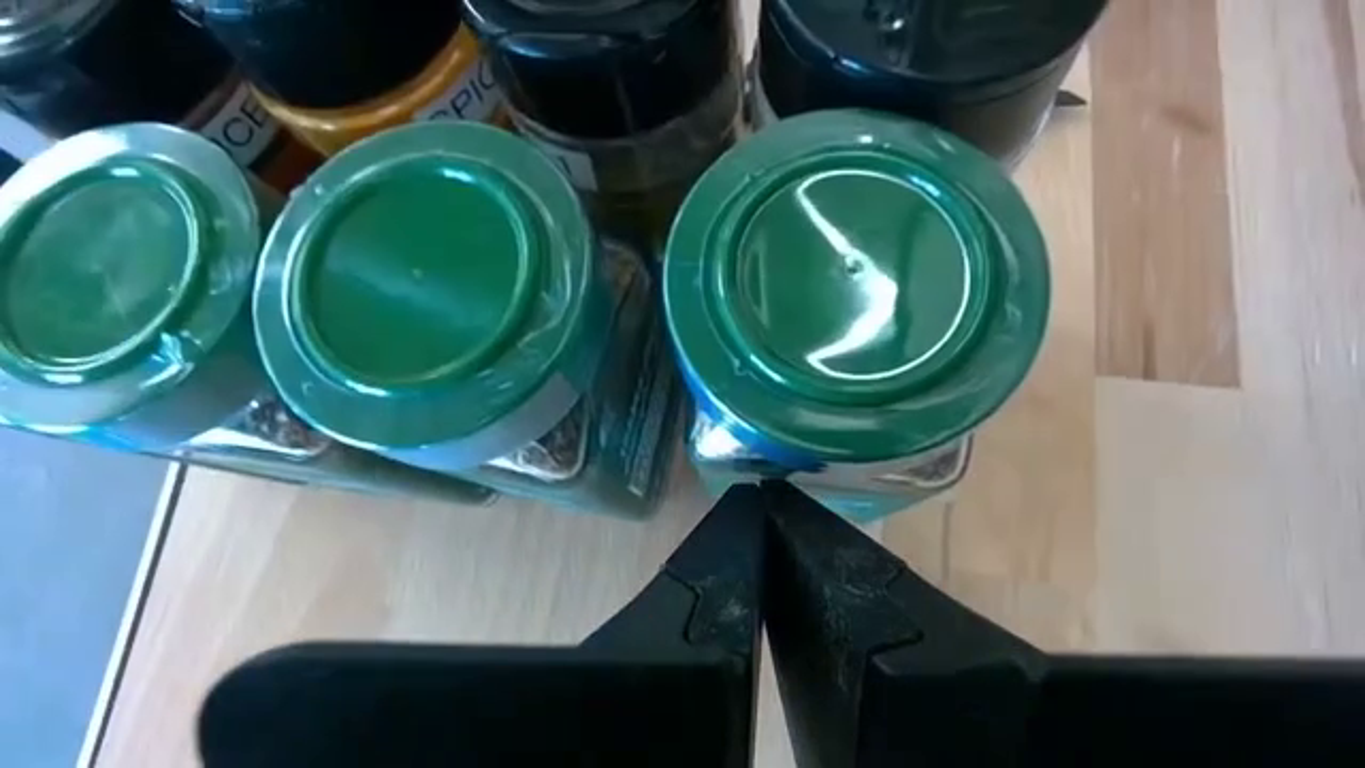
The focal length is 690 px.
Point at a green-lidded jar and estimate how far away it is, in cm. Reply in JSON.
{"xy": [856, 267], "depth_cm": 8.1}
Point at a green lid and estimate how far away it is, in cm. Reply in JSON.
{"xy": [131, 220], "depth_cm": 9.1}
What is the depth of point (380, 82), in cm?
11.2
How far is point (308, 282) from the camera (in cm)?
8.6
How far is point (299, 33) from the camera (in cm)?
10.1
